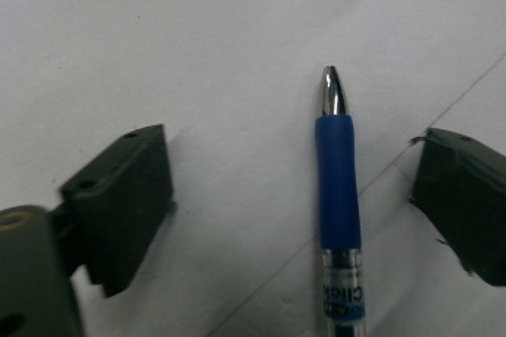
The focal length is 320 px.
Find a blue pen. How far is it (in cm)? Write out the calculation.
Location: (340, 227)
Edges: (320, 210), (358, 208)
Size in pixels = √((358 − 320)² + (210 − 208)²) = 38 px
True size ≈ 1.1 cm
Distance = focal length × true size ÷ size in pixels = 320 × 1.1 ÷ 38 = 9.3 cm
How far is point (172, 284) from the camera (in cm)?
9.9
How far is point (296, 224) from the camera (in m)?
0.101
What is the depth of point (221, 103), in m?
0.103
